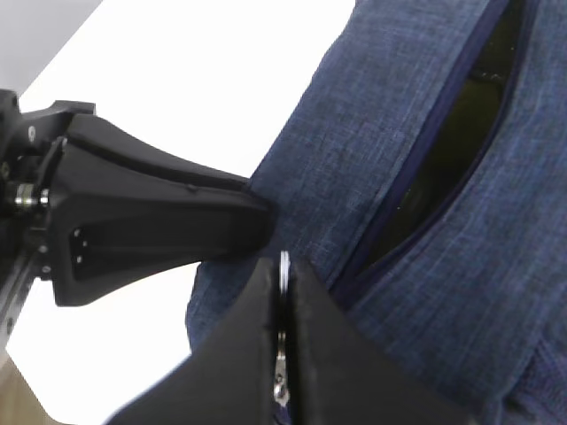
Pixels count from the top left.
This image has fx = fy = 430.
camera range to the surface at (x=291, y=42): 48.4 centimetres
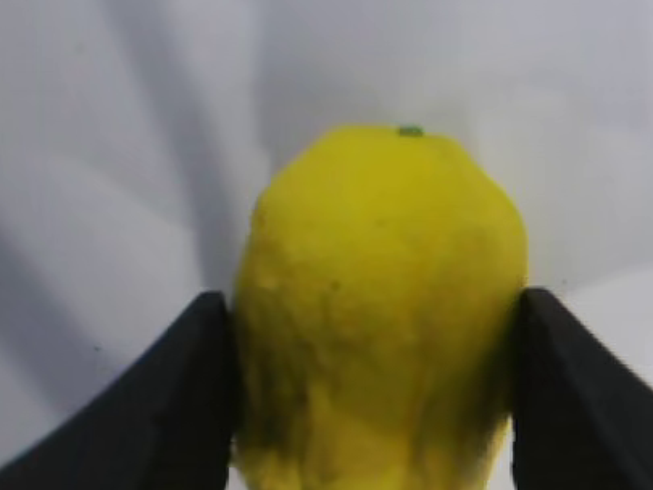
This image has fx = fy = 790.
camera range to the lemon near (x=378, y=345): 10.2 centimetres
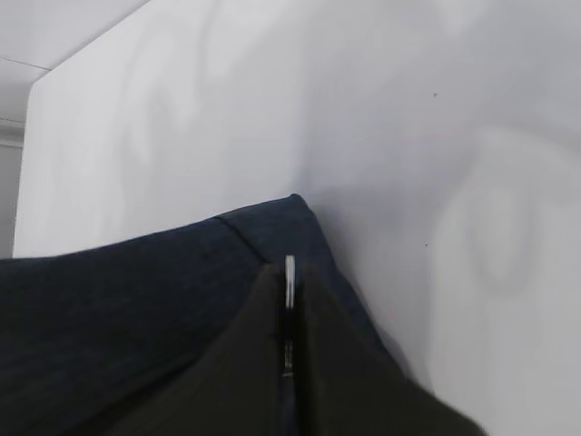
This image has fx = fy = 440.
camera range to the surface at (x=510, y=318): 17.1 centimetres
